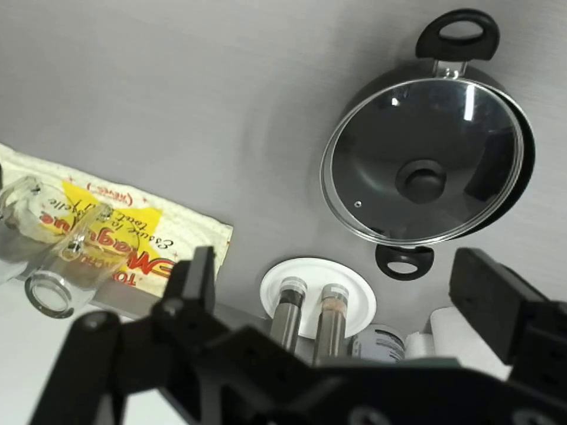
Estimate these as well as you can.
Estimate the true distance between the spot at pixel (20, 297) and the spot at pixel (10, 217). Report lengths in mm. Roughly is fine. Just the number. 191
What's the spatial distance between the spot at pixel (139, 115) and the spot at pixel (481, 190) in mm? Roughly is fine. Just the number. 558
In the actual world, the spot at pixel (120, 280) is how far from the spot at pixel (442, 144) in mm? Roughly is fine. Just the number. 745
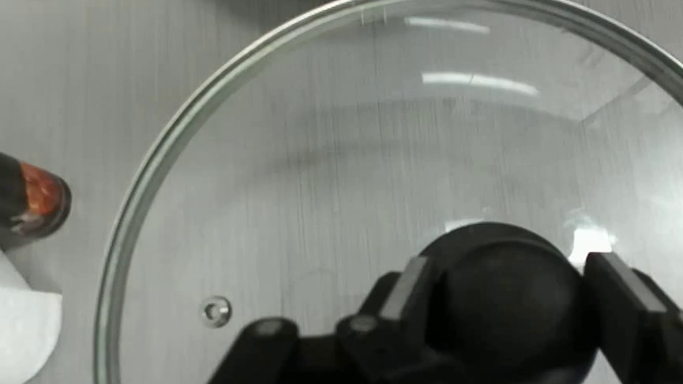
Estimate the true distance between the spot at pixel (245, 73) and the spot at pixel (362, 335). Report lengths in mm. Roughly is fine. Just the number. 139
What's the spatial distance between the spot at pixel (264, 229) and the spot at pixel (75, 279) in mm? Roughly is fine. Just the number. 117
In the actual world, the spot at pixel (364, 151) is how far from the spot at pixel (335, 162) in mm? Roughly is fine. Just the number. 19
